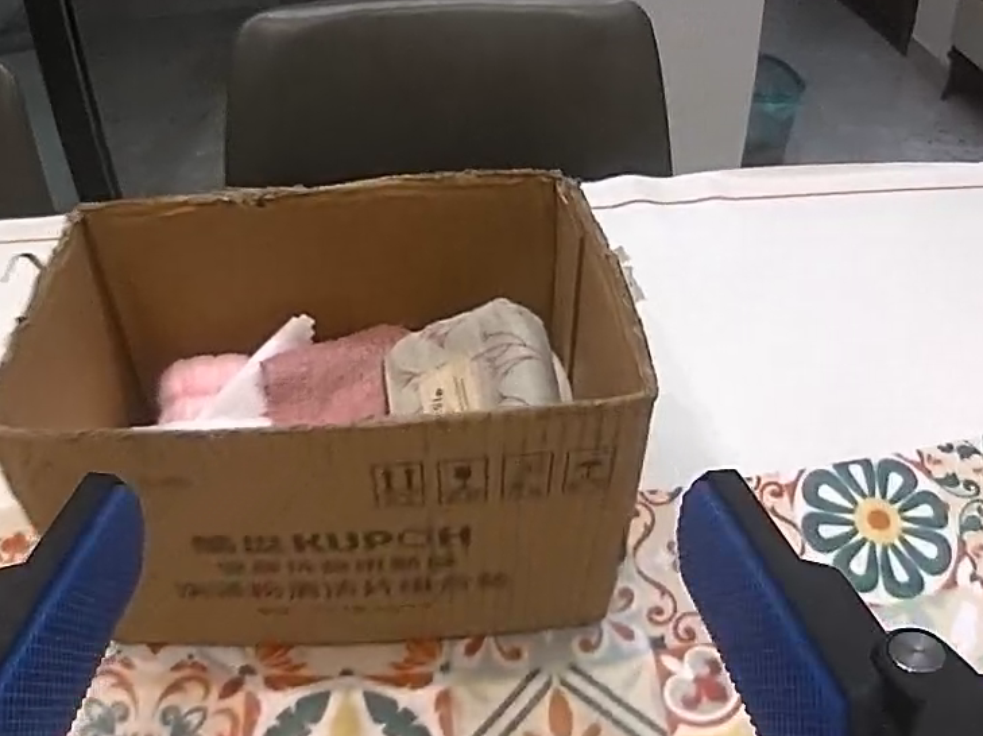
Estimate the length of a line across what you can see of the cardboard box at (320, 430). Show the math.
Real size ~ 20.1 cm
Endpoints: (305, 190), (335, 642)
Apparent size = sqrt((335 - 305)**2 + (642 - 190)**2) = 453 px
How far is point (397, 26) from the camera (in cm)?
67.6
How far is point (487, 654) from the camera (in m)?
0.339
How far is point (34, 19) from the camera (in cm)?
146.6
